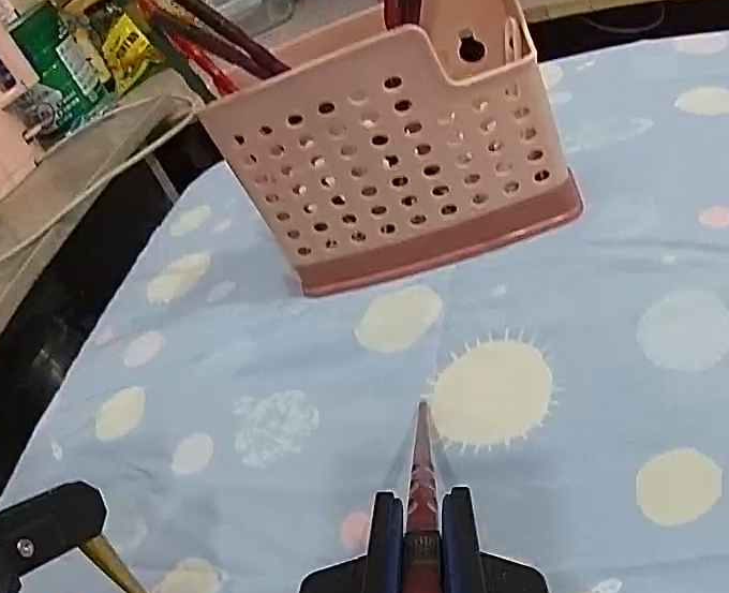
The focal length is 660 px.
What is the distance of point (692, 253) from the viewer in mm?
315

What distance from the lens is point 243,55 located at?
32.4 cm

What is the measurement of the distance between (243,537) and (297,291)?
0.609 feet

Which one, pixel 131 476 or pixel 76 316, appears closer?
pixel 131 476

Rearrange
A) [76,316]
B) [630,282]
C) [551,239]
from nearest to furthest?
1. [630,282]
2. [551,239]
3. [76,316]

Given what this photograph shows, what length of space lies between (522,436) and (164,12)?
0.264m

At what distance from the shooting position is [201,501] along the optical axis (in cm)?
33.7

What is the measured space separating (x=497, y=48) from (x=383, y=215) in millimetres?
121

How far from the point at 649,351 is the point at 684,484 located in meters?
0.072

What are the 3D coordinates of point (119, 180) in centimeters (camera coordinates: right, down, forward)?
(-30.6, -14.7, 78.2)

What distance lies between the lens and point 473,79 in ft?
1.076

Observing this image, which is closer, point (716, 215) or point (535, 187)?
point (716, 215)

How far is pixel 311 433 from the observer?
1.119 ft

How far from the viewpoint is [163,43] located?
1.022 ft

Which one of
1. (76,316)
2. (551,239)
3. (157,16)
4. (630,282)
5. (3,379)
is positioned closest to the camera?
(157,16)

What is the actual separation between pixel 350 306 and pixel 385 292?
2.3 cm

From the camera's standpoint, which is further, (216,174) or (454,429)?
(216,174)

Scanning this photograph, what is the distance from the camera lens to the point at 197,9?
1.008ft

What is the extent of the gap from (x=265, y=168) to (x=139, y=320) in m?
0.204

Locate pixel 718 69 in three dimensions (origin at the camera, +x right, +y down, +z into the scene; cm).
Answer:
(27.2, -18.4, 44.6)

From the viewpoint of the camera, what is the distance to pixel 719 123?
1.287 ft

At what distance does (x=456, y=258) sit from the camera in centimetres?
39.2

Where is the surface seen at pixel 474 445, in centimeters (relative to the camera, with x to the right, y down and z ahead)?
(4.9, 6.7, 29.1)
